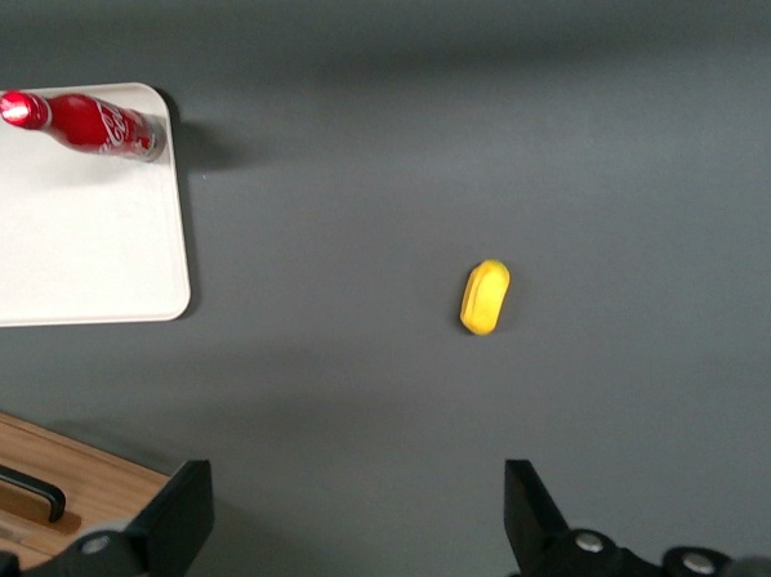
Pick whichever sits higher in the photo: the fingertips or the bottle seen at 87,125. The bottle seen at 87,125
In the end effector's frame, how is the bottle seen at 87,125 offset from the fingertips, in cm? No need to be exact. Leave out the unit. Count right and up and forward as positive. -25, 17, 30
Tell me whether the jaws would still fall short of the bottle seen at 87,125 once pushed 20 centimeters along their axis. Yes
